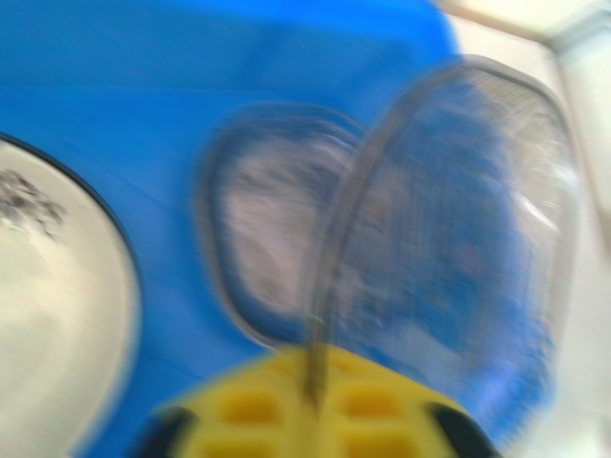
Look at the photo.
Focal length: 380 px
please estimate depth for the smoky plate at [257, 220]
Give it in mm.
around 227 millimetres
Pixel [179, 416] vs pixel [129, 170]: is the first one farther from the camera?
nope
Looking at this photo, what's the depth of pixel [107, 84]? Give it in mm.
around 199 millimetres
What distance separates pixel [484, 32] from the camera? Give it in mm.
around 445 millimetres
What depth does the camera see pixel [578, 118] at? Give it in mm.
around 543 millimetres
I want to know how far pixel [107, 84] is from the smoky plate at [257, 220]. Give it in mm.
around 109 millimetres
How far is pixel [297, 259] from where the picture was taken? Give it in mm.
around 237 millimetres
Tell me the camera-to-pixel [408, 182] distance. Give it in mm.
around 133 millimetres
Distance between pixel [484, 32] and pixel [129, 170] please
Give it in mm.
around 443 millimetres
